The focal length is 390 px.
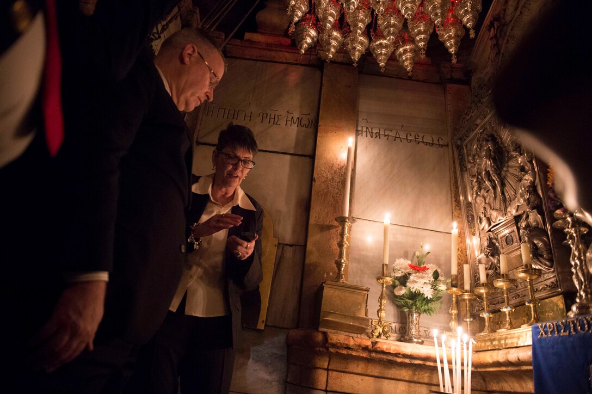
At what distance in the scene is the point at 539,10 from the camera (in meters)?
2.66

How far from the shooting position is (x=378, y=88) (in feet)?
13.1

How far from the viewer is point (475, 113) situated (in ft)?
10.9

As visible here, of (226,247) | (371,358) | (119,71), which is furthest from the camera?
(371,358)

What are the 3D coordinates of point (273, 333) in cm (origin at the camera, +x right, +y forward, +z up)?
(-17, 294, -101)

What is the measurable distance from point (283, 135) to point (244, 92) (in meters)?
0.61

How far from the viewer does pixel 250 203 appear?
2201mm

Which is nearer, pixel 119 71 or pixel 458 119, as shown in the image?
pixel 119 71

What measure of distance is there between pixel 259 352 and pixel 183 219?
195 centimetres

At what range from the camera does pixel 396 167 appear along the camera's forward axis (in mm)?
3656

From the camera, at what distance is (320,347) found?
260 centimetres

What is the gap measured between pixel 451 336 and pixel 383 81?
2.52 metres

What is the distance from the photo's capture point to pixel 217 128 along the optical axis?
3666 millimetres

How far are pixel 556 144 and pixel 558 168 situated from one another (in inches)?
1.7

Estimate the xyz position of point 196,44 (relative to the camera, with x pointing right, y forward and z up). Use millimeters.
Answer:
(-397, 1567, 607)

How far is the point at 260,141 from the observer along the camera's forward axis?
3.65 meters

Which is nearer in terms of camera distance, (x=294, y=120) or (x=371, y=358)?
(x=371, y=358)

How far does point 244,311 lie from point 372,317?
3.27ft

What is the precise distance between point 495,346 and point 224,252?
1685mm

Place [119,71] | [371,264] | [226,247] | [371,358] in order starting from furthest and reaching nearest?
[371,264]
[371,358]
[226,247]
[119,71]

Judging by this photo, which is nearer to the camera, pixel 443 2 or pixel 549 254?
pixel 549 254

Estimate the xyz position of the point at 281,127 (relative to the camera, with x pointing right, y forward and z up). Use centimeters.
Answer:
(-14, 375, 66)

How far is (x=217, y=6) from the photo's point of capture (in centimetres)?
409
